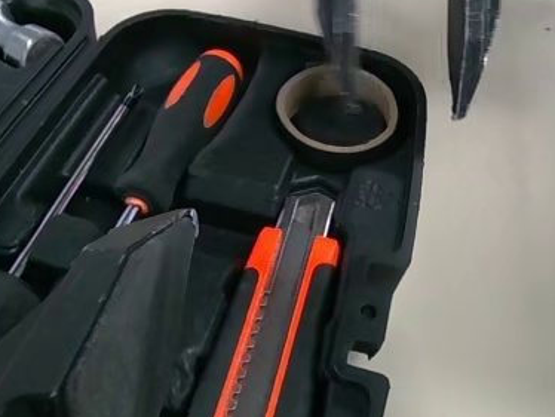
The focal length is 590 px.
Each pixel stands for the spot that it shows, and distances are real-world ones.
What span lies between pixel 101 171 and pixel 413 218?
11.6 centimetres

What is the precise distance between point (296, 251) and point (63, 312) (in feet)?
0.441

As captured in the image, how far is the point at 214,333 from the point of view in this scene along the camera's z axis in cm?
18.5

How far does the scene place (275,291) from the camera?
19.2 centimetres

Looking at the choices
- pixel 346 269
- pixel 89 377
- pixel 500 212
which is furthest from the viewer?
pixel 500 212

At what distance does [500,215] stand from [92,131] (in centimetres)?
16.8

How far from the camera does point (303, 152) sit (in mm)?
225

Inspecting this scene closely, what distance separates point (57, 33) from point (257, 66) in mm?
95

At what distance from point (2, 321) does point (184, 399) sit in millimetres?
58

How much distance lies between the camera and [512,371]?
192 millimetres

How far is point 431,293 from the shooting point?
21.3 cm

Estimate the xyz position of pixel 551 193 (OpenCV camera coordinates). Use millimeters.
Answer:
(117, -6, 238)

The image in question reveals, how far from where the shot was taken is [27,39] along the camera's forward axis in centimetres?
25.5

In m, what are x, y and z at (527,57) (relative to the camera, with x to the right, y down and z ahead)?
(0.132, -0.080, 0.293)

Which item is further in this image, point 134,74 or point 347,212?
point 134,74

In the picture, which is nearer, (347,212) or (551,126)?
(347,212)

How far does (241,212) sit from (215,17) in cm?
10.0

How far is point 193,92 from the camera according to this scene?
23.7 cm

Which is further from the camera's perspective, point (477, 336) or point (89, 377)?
point (477, 336)

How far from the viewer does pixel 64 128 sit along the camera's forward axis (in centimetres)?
23.0

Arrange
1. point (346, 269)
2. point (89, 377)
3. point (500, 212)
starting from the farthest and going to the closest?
point (500, 212), point (346, 269), point (89, 377)

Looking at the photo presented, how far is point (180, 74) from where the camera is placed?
0.269 m

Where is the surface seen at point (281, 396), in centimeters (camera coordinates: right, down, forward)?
(0.1, 5.5, 17.1)
